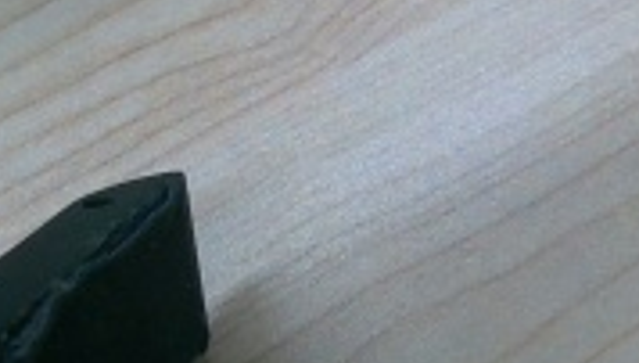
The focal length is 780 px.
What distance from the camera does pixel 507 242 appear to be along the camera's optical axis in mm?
104

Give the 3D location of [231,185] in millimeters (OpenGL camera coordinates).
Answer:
(-12, -1, -115)

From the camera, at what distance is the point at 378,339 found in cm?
10.1

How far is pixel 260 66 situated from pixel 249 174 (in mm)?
18

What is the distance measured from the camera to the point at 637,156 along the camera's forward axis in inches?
4.18

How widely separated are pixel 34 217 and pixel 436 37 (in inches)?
2.49

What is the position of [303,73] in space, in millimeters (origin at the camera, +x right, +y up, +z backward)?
(-2, 16, -122)

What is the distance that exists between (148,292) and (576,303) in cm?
5.3

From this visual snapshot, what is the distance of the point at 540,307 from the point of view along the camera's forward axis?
0.325ft

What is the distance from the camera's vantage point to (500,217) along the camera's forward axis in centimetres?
10.6

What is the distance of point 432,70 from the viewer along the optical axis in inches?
4.66

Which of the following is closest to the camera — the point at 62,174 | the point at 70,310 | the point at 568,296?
the point at 70,310

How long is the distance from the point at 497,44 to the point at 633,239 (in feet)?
0.122

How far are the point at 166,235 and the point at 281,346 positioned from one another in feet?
0.078

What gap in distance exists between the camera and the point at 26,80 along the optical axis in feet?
0.423

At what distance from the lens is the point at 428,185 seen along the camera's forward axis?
0.110m

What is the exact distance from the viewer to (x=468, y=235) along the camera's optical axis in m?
0.105

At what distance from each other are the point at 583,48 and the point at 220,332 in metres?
0.067

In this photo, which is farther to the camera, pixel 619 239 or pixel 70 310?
pixel 619 239

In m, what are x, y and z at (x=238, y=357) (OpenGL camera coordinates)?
(-0.010, -0.023, -0.104)

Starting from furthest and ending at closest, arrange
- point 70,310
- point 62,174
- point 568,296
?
1. point 62,174
2. point 568,296
3. point 70,310

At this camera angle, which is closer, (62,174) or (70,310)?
(70,310)
